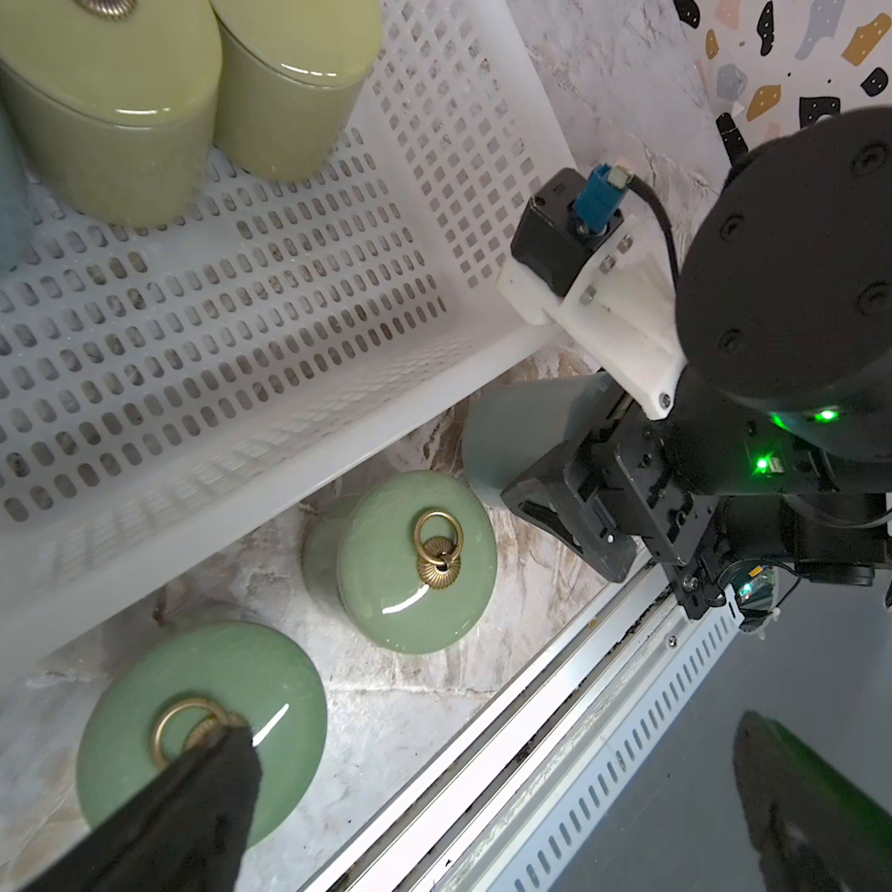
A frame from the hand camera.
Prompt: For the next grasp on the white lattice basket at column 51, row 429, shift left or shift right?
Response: left

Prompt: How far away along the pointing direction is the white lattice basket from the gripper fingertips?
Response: 14.7 cm

